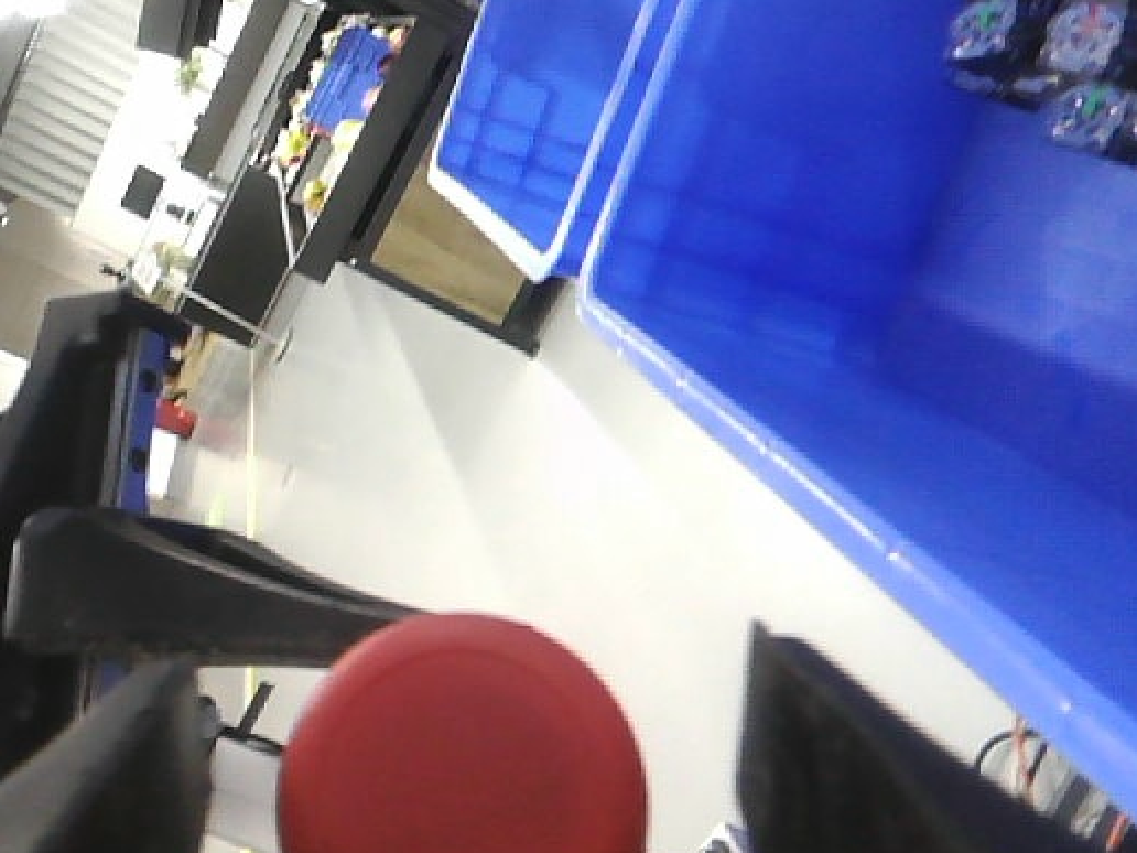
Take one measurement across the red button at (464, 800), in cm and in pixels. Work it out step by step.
Physical size ≈ 3.7 cm
Endpoints: (278, 800), (644, 800)
Size in the image = 644 - 278 = 366 px
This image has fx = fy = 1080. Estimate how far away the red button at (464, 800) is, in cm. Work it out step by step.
Depth = focal length × physical size / size in the image = 1080 × 3.7 / 366 = 10.9 cm
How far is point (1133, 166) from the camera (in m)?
0.429
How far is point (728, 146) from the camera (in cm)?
50.6
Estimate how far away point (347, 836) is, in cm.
10.8
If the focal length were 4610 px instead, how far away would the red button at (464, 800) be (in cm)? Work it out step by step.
Depth = focal length × physical size / size in the image = 4610 × 3.7 / 366 = 46.6 cm
